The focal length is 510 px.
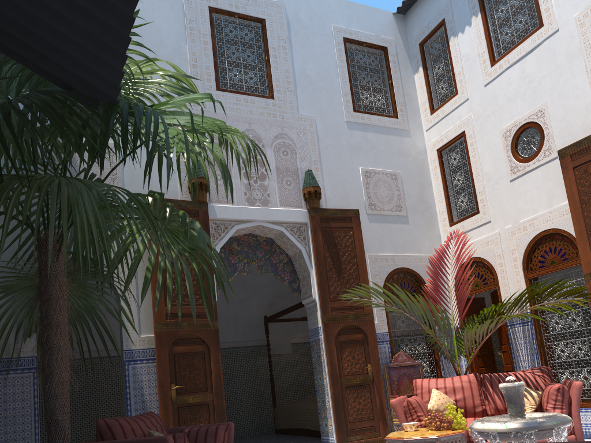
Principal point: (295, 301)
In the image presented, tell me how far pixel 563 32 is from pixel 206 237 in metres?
3.82

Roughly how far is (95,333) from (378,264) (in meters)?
3.90

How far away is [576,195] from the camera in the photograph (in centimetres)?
435

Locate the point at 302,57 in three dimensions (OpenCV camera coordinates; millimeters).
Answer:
(81, -2746, 5687)

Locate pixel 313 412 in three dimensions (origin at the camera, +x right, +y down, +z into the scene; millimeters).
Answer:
(224, 1371, 6218)

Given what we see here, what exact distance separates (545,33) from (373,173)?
2.06 m

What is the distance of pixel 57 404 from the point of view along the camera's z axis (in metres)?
2.88

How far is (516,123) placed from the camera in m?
5.01

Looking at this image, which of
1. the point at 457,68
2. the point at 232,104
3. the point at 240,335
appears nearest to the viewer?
the point at 232,104

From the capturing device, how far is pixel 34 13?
2.00m

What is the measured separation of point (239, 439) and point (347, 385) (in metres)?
2.70

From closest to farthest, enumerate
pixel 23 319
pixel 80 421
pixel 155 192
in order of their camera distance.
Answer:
pixel 155 192
pixel 23 319
pixel 80 421

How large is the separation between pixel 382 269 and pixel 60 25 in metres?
4.08

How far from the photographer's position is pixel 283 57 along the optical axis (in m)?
5.56

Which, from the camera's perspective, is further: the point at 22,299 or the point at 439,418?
the point at 22,299

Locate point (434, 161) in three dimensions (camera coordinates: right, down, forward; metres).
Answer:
(1.67, -1.68, 6.09)

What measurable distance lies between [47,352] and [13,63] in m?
1.66

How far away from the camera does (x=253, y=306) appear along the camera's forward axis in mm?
7832

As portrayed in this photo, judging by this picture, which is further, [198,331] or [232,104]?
[232,104]

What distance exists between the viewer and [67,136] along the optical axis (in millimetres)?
2163

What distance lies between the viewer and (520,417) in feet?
7.02

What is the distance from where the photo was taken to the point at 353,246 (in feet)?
17.5

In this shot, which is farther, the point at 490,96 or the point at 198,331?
the point at 490,96
